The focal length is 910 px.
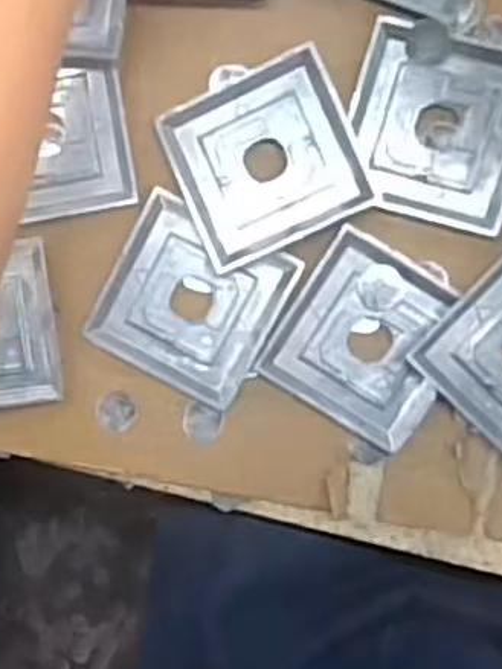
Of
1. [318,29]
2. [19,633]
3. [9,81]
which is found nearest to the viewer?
[9,81]

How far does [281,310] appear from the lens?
499 mm

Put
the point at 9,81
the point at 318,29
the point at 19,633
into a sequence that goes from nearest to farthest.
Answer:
the point at 9,81
the point at 318,29
the point at 19,633

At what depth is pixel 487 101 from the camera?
490 millimetres

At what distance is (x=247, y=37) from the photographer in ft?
1.607

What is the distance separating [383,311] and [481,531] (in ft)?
0.433

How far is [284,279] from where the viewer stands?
19.56 inches

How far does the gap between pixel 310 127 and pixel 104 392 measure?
178 millimetres

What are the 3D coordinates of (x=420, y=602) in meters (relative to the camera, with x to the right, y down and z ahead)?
(0.098, 0.157, 0.535)

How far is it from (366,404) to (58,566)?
0.838 meters

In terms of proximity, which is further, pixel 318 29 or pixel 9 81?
pixel 318 29

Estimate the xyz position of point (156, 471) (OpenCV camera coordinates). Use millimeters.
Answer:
(-53, 77, 507)

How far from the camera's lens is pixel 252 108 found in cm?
49.1

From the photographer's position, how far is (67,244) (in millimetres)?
496

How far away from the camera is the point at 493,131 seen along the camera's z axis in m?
0.491

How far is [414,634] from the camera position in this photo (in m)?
0.527

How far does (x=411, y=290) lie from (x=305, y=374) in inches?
2.73

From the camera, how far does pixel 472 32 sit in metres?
0.489

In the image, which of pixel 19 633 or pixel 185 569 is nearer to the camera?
pixel 185 569

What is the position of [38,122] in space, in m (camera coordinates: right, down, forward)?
(-0.083, -0.083, 0.356)

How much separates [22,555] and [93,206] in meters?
0.852

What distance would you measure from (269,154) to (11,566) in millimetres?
909

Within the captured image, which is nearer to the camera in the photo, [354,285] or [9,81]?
[9,81]
